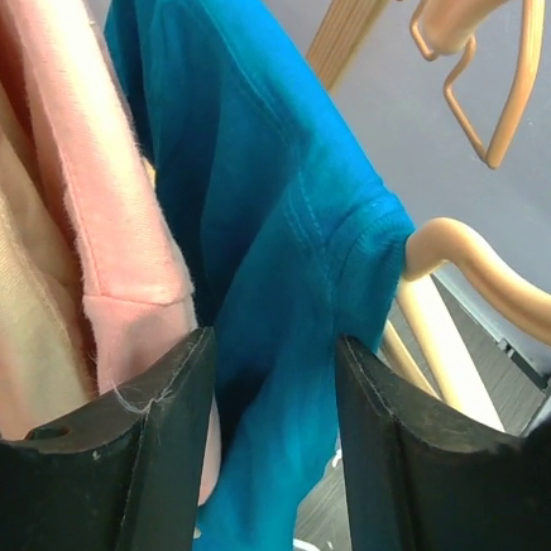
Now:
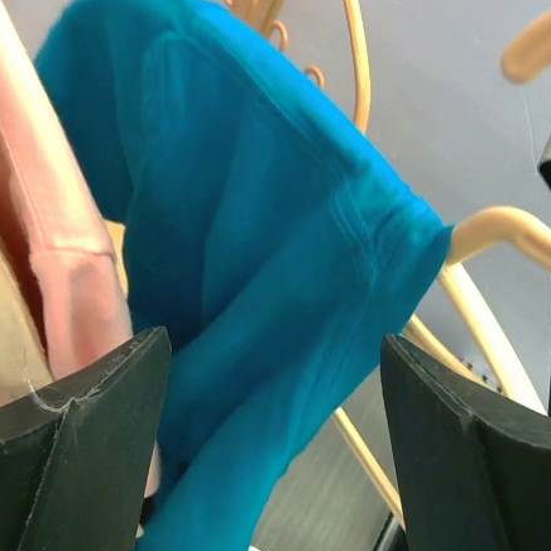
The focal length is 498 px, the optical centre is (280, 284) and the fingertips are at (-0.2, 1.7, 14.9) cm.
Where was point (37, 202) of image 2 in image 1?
[92, 234]
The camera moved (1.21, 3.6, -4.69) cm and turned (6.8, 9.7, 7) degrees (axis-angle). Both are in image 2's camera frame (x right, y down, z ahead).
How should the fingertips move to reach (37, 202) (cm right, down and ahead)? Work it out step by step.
Same point in image 1: (92, 234)
Lens distortion: small
Corrected for the turn = (92, 234) rotated by (-6.8, -9.7, -7) degrees = (-13, 322)
Disparity in y = 322 - 202 = 120 px
Pixels from centre = 322 - 284 = 38 px
Depth = (focal length * move down - pixels from centre * move ahead) / disparity = (498 * 3.6 - 38 * (-4.69)) / 120 = (1792.8 - (-178.22)) / 120 = 1971.02 / 120 = 16.4 cm
Right of the camera = (x - centre x) * depth / focal length = (37 - 280) * 16.4 / 498 = -8.0 cm
Down from the camera = (y - centre y) * depth / focal length = (202 - 284) * 16.4 / 498 = -2.7 cm
From the fingertips = (right, down, depth) - fingertips = (-8.0, -2.7, 16.4) - (-0.2, 1.7, 14.9) = (-7.8, -4.4, 1.5) cm
If I closed now, would that point be between the fingertips? no
